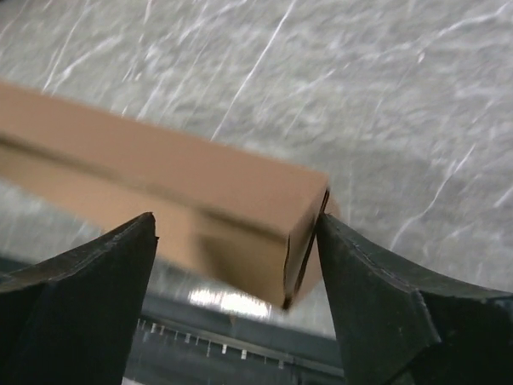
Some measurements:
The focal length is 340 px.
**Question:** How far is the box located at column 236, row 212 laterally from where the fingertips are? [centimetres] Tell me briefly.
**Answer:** 0.1 cm to the right, more or less.

